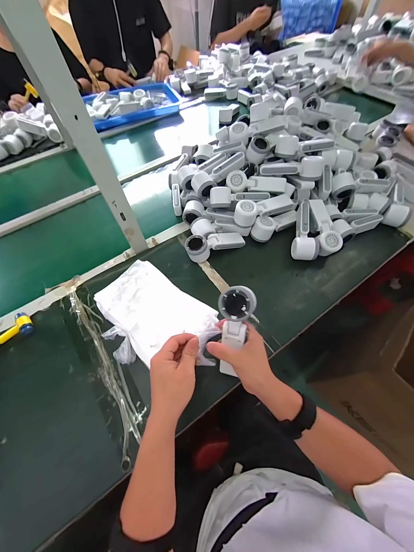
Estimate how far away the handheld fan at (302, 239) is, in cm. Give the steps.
Edges: (308, 200), (302, 260)
True size: about 16.9 cm
Size in pixels = sqrt((308 - 302)^2 + (260 - 200)^2) = 60 px
Focal length: about 210 px
Depth = focal length * true size / size in pixels = 210 * 16.9 / 60 = 59.1 cm
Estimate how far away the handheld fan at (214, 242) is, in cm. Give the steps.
Edges: (186, 253), (238, 233)
True size: about 15.0 cm
Size in pixels = sqrt((238 - 186)^2 + (253 - 233)^2) = 56 px
Depth = focal length * true size / size in pixels = 210 * 15.0 / 56 = 56.2 cm
